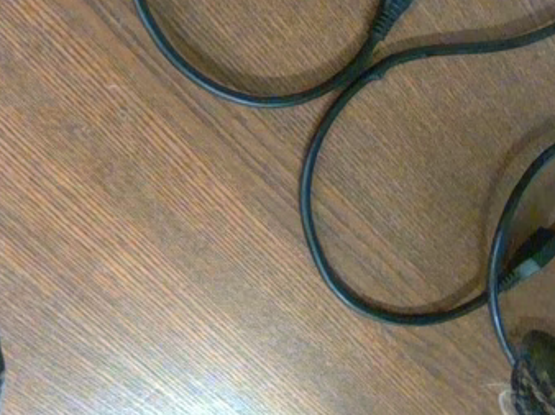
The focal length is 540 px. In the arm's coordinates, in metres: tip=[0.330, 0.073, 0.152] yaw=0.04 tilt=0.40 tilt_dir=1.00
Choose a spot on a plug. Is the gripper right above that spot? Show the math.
Plug: at (536, 253)
Where the gripper would land: (185, 194)
Gap right in the picture ≈ 0.193 m
Gap up in the picture ≈ -0.039 m
Picture right, in the arm's axes = (cos(yaw), sin(yaw)) = (cos(0.04), sin(0.04)) = (0.999, 0.040)
Picture up, in the arm's axes = (-sin(yaw), cos(yaw)) = (-0.040, 0.999)
Move = gap right * picture right + gap up * picture up = 0.193 * (0.999, 0.040) + (-0.039) * (-0.040, 0.999) = (0.194, -0.031) m
Target = tip + move = (0.330, 0.073) + (0.194, -0.031) = (0.524, 0.042) m
Length of the move = sqrt(0.194^2 + (-0.031)^2) = 0.196 m
Lined up (within 0.02 m)? 0.196 >= 0.02, so no
